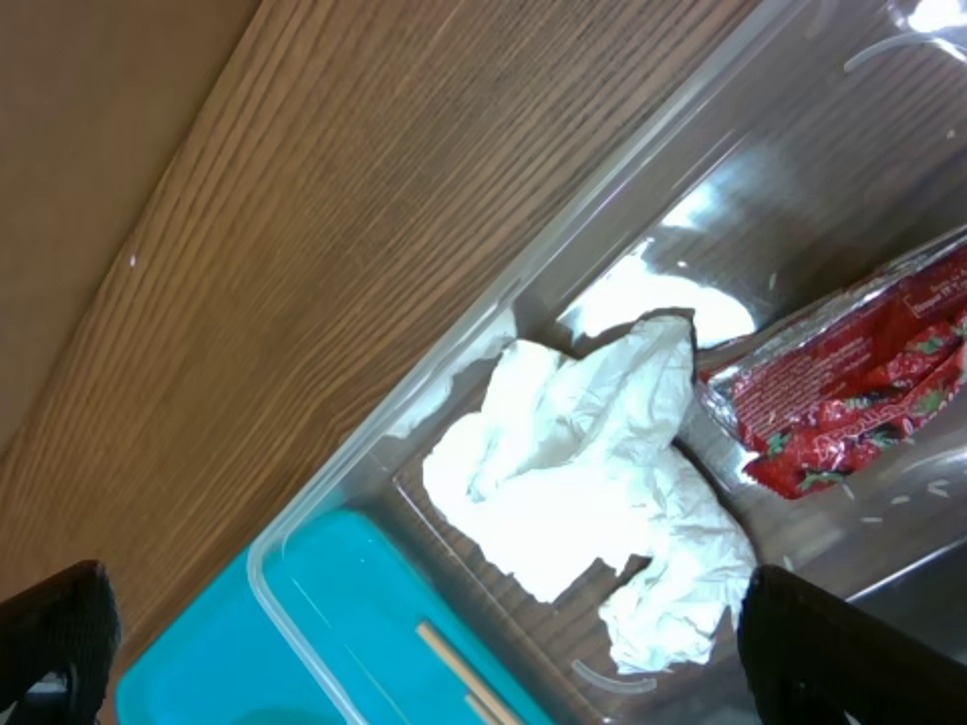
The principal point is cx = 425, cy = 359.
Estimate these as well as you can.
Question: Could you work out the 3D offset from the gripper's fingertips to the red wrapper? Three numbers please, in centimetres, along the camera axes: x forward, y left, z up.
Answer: (11.3, -14.1, 3.3)

